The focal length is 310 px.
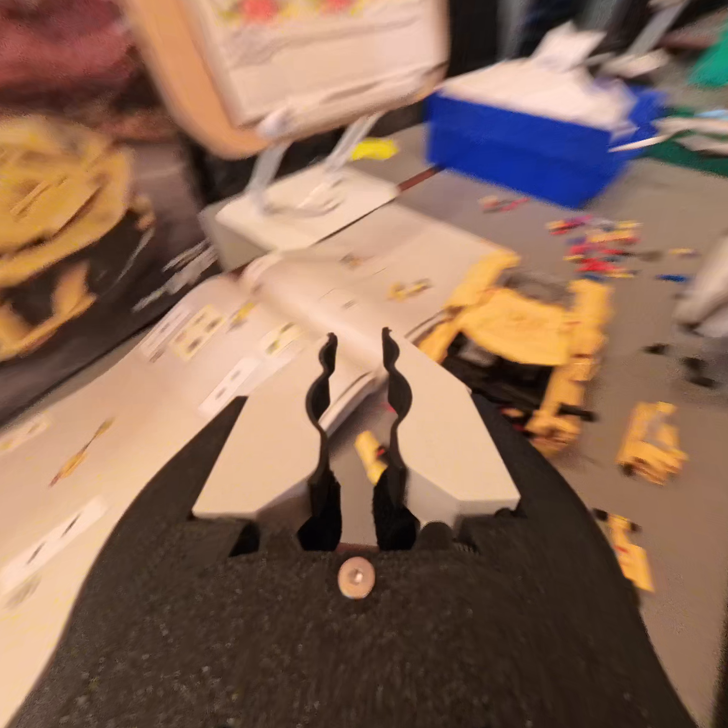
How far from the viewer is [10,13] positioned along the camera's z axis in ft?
0.56

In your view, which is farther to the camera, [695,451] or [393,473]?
[695,451]

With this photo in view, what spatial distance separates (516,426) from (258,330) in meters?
0.21

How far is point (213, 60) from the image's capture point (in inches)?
9.31

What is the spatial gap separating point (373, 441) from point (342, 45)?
0.37 m

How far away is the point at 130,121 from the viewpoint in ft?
0.76

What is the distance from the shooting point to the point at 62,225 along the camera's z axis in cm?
22.2

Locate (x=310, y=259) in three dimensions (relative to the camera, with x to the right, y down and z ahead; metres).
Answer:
(-0.059, -0.115, 0.339)

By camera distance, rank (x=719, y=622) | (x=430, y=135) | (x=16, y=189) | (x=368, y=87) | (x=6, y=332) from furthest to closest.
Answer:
(x=430, y=135), (x=368, y=87), (x=6, y=332), (x=16, y=189), (x=719, y=622)

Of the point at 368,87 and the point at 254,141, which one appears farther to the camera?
the point at 368,87

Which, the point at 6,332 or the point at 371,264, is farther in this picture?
the point at 371,264

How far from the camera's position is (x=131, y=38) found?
0.707 ft

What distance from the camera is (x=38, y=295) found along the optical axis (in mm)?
226

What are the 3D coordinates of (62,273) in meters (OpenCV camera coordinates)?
(-0.227, -0.069, 0.233)

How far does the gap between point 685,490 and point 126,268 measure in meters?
0.46

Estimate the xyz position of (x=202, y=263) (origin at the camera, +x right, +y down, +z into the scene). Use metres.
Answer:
(-0.171, -0.107, 0.326)

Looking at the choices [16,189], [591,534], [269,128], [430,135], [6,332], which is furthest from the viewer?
[430,135]

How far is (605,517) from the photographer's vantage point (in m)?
0.20

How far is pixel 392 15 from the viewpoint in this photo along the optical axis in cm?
32.1

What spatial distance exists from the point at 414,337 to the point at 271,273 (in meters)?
0.16

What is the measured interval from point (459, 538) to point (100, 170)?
32.5 cm

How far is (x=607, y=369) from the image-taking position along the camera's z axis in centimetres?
27.4

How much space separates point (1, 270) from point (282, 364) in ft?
0.63
